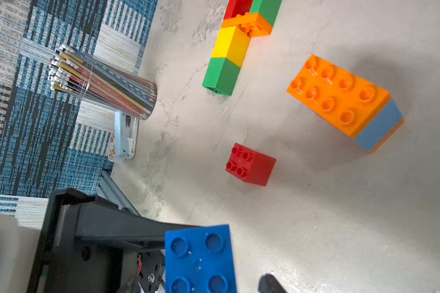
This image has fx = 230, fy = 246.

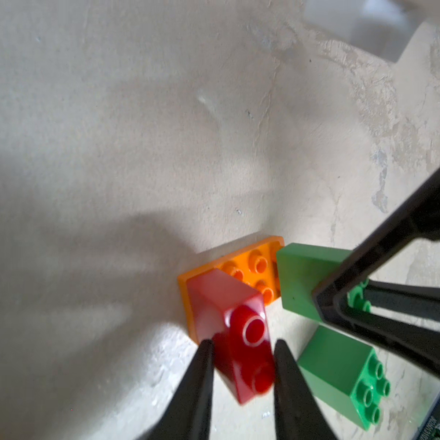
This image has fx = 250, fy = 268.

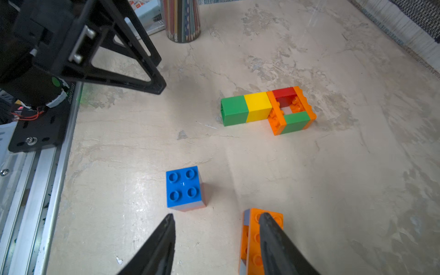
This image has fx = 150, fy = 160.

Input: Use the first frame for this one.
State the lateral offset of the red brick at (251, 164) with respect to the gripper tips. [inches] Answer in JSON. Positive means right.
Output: {"right_in": 2.0}
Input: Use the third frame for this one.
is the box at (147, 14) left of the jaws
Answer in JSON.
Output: {"estimate": true}
